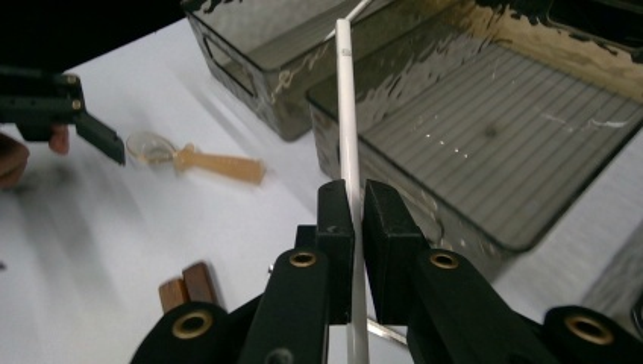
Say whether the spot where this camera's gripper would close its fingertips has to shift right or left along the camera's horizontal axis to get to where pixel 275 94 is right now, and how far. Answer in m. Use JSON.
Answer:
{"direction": "left", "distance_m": 0.043}

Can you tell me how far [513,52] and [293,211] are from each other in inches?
11.03

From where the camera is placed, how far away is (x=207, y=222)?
25.3 centimetres

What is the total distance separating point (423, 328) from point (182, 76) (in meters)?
0.378

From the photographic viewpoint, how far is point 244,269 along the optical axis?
0.227 m

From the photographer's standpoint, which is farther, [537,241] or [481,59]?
[481,59]

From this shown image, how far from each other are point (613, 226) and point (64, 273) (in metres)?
0.384

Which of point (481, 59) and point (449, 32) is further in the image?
point (481, 59)

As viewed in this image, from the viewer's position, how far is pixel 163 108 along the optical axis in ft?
1.111

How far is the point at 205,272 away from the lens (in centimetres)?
21.8

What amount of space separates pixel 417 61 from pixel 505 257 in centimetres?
19.0

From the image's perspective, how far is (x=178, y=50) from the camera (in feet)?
1.309

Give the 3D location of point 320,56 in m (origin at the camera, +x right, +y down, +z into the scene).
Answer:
(0.000, -0.094, 0.248)

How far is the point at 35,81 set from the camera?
0.750ft

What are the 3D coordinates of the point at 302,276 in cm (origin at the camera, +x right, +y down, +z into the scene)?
(-0.4, 1.8, 6.3)

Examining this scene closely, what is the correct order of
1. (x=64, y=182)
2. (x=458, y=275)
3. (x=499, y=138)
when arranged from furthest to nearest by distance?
(x=64, y=182)
(x=499, y=138)
(x=458, y=275)

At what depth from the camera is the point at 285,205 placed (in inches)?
9.98

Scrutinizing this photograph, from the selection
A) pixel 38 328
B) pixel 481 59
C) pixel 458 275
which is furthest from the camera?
pixel 481 59

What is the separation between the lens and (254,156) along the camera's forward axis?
0.286m

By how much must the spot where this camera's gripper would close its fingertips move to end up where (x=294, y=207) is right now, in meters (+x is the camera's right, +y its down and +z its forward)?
(-0.029, 0.012, 0.139)

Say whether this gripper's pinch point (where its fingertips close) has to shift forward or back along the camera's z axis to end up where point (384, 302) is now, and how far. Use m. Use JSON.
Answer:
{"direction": "back", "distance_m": 0.038}

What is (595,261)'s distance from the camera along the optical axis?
20.6 cm

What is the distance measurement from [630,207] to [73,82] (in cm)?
40.4

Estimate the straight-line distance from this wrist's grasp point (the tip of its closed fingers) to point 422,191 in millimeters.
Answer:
66

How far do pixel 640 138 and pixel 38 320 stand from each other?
1.505ft

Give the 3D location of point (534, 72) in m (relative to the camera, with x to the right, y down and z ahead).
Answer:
(0.205, -0.106, 0.314)

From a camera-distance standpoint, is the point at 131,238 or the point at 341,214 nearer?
the point at 341,214
